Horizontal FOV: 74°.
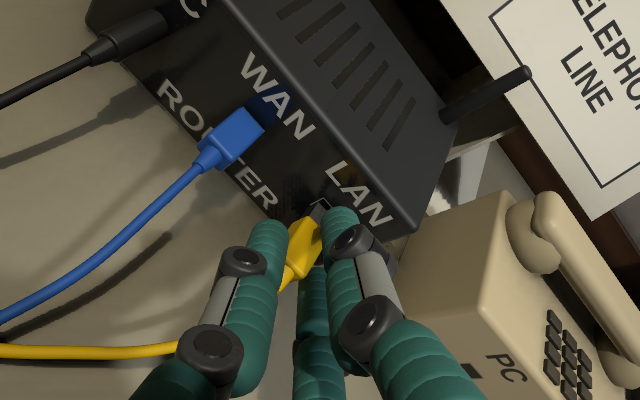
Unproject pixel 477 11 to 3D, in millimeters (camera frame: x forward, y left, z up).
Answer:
(229, -86, 103)

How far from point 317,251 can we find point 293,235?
0.51 inches

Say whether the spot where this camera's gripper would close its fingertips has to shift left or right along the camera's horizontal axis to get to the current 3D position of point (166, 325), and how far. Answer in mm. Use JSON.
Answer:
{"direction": "left", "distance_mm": 60}

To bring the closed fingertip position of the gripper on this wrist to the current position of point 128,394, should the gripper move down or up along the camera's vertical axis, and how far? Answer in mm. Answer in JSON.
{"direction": "down", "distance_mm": 50}

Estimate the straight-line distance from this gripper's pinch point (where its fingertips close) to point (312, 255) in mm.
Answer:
14

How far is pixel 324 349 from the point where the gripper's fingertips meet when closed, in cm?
4.1

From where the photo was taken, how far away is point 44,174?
6.54 inches

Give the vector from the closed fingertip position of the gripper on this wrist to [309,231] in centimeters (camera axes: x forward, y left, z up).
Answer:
(1.7, 0.0, 1.0)

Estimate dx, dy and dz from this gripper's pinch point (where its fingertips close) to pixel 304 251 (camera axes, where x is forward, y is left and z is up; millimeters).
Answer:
(12, 2, 2)

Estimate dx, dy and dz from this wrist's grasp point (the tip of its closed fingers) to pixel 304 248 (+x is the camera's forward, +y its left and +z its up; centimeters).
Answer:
(1.2, 0.2, 0.3)

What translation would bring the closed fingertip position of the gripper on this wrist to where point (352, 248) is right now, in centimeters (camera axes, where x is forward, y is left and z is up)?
(-4.0, -1.4, 0.9)

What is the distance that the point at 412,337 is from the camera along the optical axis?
0.082 meters

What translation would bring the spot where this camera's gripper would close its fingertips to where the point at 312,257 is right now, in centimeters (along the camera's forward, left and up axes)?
(1.4, -0.1, -0.1)

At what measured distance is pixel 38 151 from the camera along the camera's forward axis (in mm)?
168

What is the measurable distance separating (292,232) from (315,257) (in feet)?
0.048

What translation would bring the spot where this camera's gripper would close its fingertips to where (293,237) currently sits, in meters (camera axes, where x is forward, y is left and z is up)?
(0.012, 0.007, 0.008)

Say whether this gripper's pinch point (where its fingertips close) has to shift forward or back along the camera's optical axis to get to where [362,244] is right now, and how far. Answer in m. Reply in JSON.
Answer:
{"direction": "back", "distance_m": 0.039}

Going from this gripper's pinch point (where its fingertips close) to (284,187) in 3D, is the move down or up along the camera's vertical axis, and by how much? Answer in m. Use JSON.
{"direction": "up", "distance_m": 0.030}

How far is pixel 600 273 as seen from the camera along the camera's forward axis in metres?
0.243

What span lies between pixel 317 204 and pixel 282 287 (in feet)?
0.145
